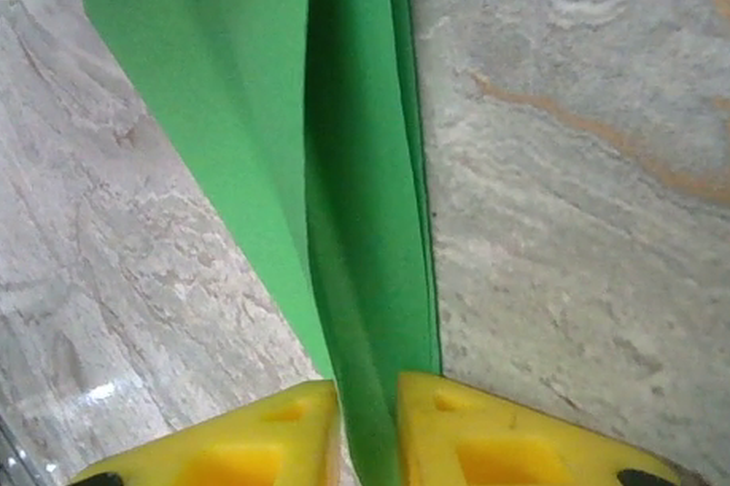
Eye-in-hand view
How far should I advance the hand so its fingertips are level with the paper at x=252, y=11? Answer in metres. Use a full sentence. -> Measured along the approach axis, the fingertips are short of the paper at x=252, y=11 by 0.032 m.
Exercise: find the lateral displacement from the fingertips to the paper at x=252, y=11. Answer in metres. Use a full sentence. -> Measured sideways from the fingers, the position of the paper at x=252, y=11 is 0.019 m left.
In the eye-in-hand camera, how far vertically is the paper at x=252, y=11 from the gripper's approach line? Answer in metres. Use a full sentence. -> Measured in the wrist cam image, the paper at x=252, y=11's vertical distance from the end effector's aim line is 0.053 m up.
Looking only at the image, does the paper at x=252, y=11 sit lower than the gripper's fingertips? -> No.
